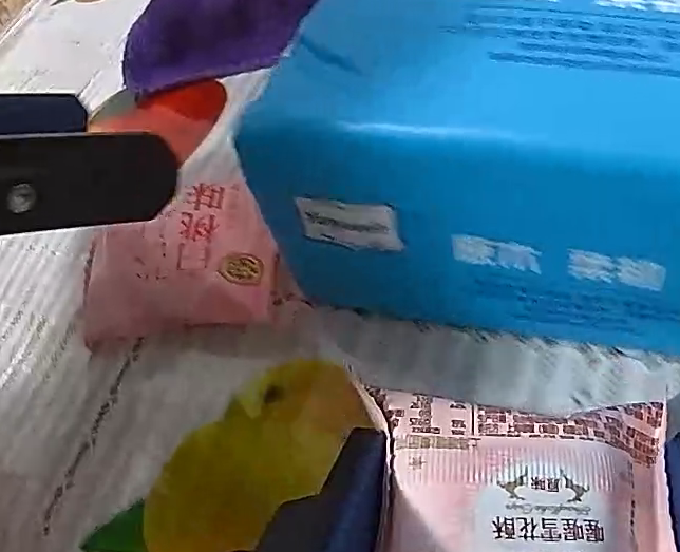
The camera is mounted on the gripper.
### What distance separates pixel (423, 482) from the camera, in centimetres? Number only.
10.6

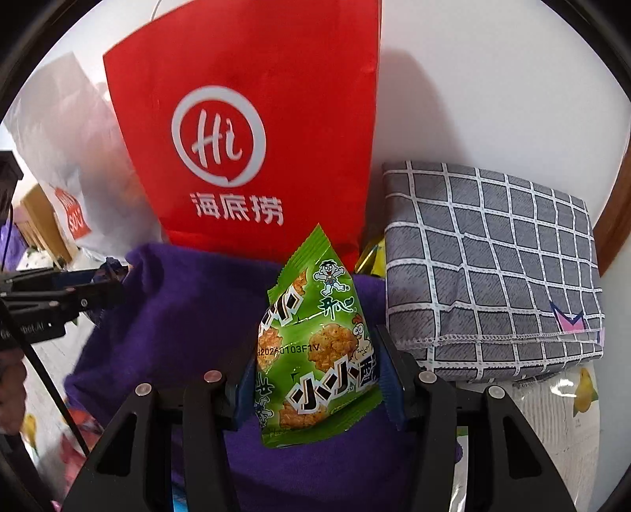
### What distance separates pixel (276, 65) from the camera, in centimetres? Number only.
10.5

